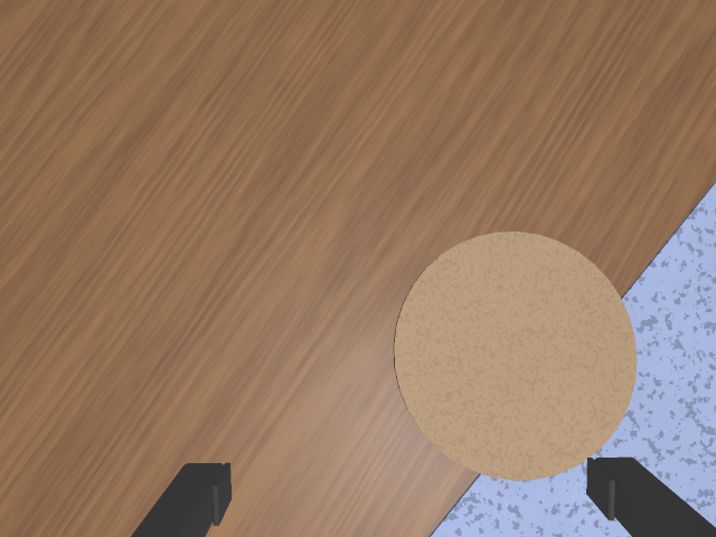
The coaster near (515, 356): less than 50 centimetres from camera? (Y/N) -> Y.
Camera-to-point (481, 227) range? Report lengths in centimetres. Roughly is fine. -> 21
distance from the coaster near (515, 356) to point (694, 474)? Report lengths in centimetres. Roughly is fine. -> 9
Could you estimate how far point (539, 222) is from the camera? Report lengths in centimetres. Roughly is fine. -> 22
